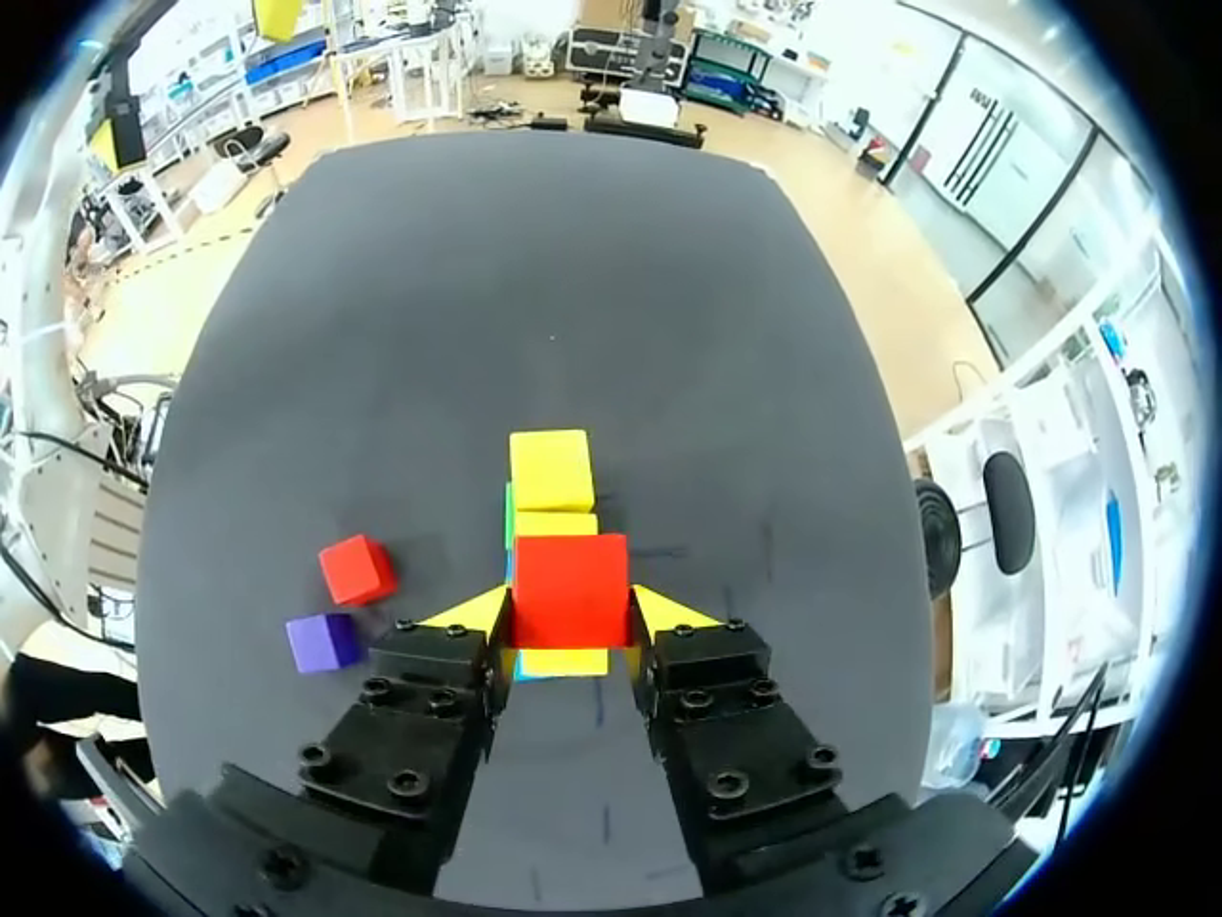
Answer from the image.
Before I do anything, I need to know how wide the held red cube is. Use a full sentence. For the held red cube, the width is 3.0 centimetres.
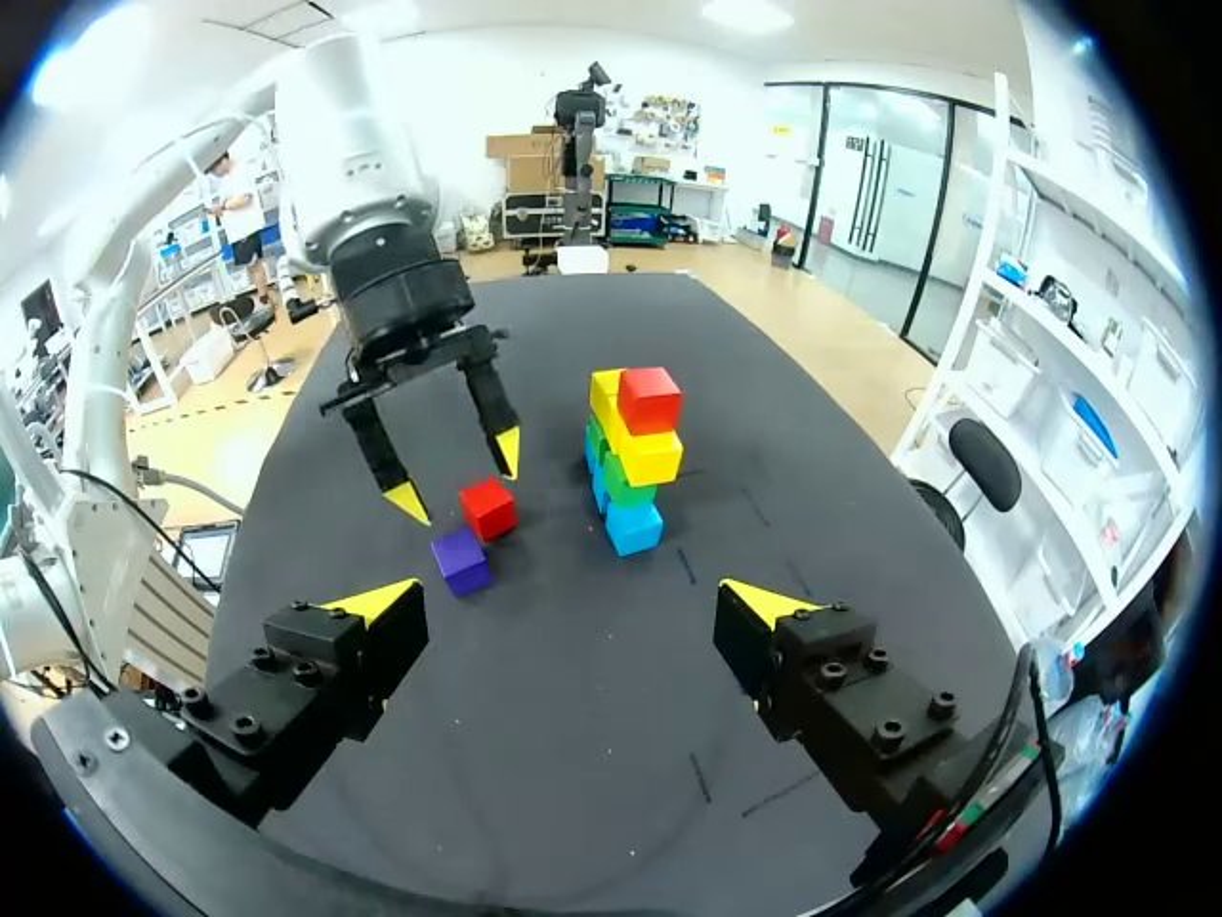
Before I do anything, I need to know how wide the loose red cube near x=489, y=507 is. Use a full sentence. For the loose red cube near x=489, y=507, the width is 3.7 centimetres.
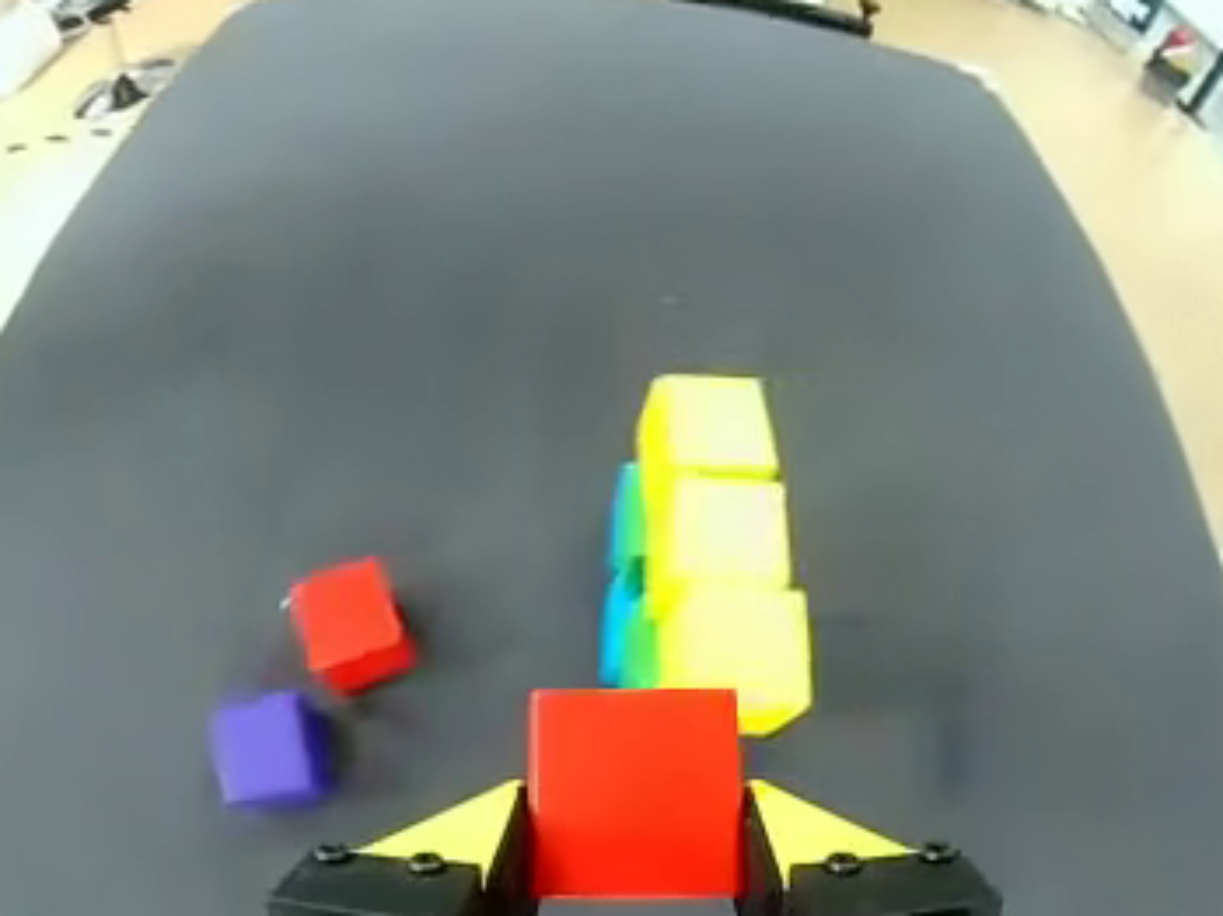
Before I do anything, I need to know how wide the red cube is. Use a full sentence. For the red cube, the width is 3.1 centimetres.
